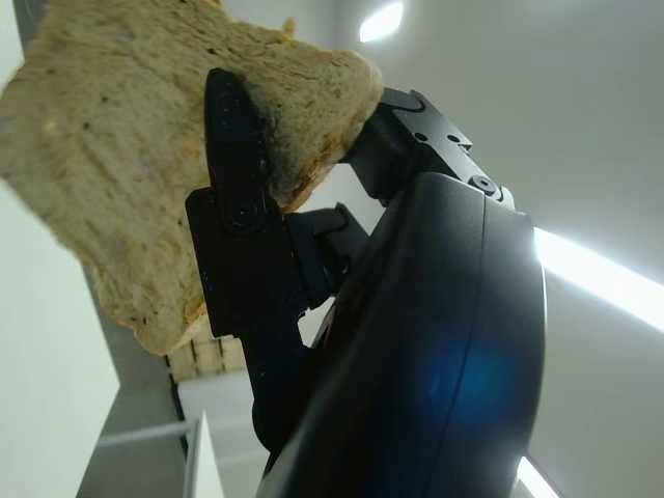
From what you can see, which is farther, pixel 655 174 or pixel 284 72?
pixel 655 174

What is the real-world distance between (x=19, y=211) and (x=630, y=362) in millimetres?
2107

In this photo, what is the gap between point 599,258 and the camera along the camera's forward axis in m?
1.376

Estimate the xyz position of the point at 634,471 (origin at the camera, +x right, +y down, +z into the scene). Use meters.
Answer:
(1.441, 1.048, 1.362)

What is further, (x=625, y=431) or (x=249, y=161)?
(x=625, y=431)

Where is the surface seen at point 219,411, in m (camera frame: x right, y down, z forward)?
(-1.143, 1.832, 3.445)

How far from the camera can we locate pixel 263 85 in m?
0.099

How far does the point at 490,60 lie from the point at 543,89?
1.579 ft

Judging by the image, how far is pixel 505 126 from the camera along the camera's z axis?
194.5cm

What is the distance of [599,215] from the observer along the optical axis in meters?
1.462

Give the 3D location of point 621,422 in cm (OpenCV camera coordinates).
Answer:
(139.9, 83.1, 141.2)

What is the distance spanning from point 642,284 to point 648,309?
0.098m

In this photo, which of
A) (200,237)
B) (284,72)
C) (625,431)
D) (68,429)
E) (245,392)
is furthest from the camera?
(245,392)

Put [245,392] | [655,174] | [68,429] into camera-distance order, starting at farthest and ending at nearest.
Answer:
[245,392]
[655,174]
[68,429]

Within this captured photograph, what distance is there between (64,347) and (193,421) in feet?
4.203

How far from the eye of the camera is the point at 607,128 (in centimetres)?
141.1

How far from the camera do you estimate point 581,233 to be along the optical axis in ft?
5.063

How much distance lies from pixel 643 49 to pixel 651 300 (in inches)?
41.03

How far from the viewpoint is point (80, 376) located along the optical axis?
1.644 ft

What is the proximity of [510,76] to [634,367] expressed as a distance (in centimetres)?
168.2

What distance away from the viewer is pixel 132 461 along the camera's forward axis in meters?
2.269

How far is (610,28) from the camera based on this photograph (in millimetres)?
1358

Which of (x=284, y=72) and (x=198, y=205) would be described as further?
(x=284, y=72)
